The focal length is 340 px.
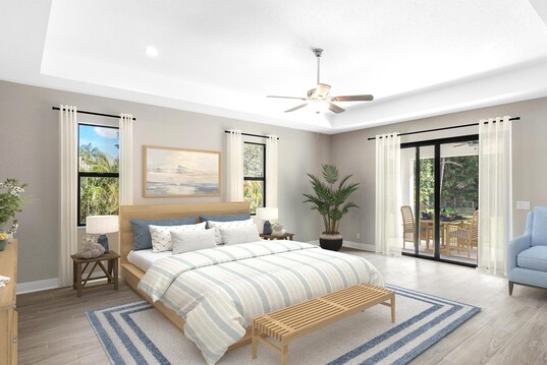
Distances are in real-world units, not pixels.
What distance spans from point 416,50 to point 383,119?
2.42 m

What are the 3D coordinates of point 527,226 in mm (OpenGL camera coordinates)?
(3454, -597, -4448)

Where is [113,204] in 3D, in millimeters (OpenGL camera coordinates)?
(-2275, -322, -4872)

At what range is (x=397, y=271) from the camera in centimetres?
517

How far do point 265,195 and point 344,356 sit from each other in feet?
13.3

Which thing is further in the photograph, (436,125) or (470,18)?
(436,125)

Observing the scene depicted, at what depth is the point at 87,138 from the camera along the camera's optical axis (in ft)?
15.4

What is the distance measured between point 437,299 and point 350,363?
6.33 ft

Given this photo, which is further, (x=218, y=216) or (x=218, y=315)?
(x=218, y=216)

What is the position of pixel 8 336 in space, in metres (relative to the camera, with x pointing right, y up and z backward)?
(-1.21, -0.70, -1.57)

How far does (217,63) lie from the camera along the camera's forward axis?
4.26 m

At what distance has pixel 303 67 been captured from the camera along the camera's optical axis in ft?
14.1

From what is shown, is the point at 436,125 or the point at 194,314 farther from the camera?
the point at 436,125

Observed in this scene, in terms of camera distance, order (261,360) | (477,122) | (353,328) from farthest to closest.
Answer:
(477,122), (353,328), (261,360)

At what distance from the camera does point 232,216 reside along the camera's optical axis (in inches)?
210

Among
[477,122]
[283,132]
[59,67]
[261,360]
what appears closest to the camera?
[261,360]

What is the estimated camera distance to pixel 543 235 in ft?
14.0

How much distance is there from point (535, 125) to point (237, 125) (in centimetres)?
459

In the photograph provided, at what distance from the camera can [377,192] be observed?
6565mm

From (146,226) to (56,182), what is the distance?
124 cm

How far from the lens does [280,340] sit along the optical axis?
2.32m

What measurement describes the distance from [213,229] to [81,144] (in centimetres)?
212

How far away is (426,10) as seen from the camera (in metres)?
2.85
